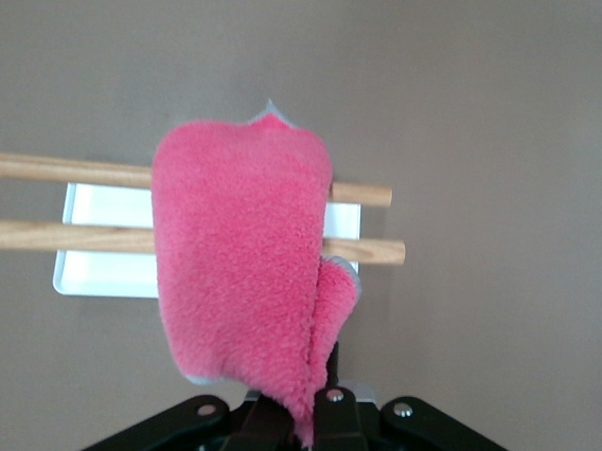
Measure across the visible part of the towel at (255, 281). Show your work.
Real span ≈ 6.6 cm
Edge pixels: (159, 294), (349, 269)
Span in pixels = √((349 - 159)² + (294 - 269)²) = 192 px
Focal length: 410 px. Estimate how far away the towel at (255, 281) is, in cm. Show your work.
Depth = focal length · real span / span in pixels = 410 · 6.6 / 192 = 14.1 cm
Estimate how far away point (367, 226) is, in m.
0.366
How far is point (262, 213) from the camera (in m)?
0.149
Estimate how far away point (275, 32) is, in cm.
37.6
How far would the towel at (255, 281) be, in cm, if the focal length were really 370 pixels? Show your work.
Depth = focal length · real span / span in pixels = 370 · 6.6 / 192 = 12.7 cm
